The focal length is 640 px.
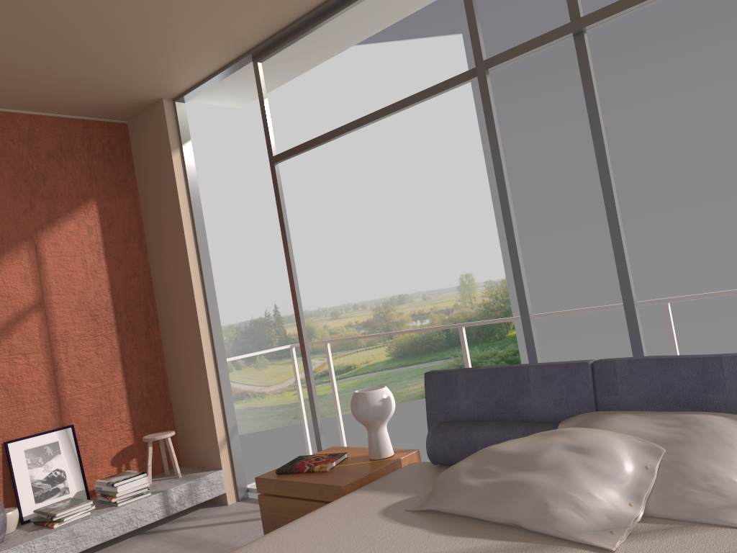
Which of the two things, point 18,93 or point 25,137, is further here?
point 25,137

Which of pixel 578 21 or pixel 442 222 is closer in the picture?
pixel 578 21

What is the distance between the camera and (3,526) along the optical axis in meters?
3.88

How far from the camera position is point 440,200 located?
2276 centimetres

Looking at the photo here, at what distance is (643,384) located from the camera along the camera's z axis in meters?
2.37

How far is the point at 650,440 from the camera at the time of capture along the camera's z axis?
6.75ft

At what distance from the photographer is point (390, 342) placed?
22181mm

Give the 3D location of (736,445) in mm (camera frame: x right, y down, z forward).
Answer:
(1108, 508, 1921)

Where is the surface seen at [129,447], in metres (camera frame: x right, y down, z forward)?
(-1.84, 1.32, 4.93)

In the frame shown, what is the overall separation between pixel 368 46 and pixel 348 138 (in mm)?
3439

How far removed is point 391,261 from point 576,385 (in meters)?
19.8

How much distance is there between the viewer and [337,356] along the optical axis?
71.8 feet

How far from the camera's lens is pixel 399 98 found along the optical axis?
22776 mm

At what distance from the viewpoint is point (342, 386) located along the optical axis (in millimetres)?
21865

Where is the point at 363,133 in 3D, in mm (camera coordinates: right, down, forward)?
(-190, -5037, 22504)

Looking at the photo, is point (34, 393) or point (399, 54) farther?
point (399, 54)

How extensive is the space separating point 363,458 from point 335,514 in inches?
32.2

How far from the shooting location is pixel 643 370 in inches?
93.4

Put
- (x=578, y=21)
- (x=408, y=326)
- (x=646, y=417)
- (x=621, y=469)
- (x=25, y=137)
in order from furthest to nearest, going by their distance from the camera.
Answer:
(x=408, y=326)
(x=25, y=137)
(x=578, y=21)
(x=646, y=417)
(x=621, y=469)

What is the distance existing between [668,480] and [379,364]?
20.3 metres

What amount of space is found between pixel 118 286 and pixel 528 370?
357 cm

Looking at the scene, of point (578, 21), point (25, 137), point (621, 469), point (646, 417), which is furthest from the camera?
point (25, 137)

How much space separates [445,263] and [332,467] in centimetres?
1977
